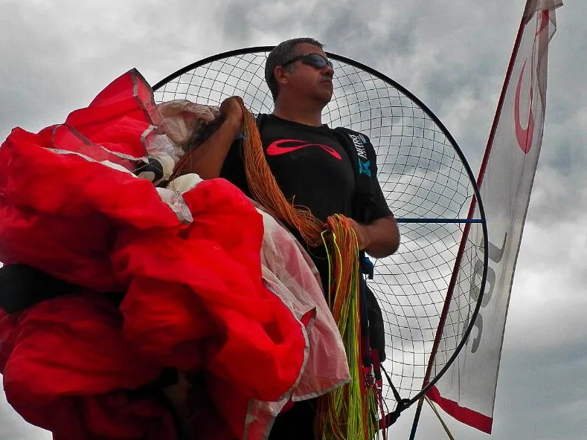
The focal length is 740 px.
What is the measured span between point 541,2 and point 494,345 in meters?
2.71

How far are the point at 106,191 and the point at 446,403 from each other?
12.3 ft

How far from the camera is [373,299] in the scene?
138 inches

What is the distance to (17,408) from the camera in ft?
7.67

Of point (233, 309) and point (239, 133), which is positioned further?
point (239, 133)

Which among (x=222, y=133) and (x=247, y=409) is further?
(x=222, y=133)

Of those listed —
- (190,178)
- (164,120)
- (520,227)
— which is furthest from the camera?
(520,227)

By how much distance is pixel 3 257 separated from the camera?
240cm

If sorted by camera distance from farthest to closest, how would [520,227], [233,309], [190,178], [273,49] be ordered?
[520,227] > [273,49] > [190,178] > [233,309]

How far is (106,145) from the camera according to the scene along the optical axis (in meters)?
2.64

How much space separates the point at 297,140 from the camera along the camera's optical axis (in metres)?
3.54

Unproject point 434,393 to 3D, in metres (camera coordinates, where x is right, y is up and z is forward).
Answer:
(1.00, -1.23, 5.17)

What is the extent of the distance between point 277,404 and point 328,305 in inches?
25.3

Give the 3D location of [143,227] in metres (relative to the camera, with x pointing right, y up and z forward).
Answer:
(-0.43, -0.02, 2.16)

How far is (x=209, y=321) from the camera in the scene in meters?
2.17

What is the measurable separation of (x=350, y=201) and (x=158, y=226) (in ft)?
5.14

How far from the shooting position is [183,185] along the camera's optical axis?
2.52m

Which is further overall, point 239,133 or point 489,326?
point 489,326

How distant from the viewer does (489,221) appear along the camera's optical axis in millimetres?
5445

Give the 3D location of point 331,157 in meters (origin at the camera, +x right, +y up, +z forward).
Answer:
(0.18, 0.29, 3.47)

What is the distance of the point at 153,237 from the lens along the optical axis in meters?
2.18

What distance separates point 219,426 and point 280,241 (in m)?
0.68

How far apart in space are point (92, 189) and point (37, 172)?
185 millimetres
